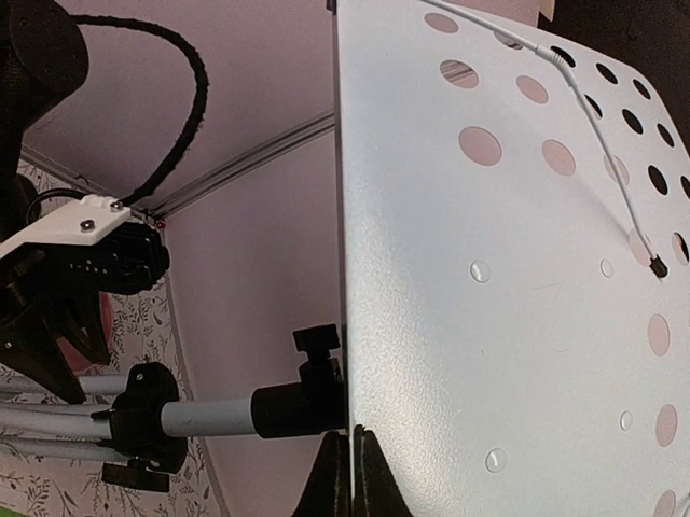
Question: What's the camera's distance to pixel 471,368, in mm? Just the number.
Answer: 107

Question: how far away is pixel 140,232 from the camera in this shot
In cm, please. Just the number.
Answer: 14.8

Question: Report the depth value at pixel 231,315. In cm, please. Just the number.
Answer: 67.1

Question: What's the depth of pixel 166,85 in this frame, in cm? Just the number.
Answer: 50.8

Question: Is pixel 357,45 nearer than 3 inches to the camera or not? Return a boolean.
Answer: False

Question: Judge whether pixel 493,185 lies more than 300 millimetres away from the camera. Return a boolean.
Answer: False

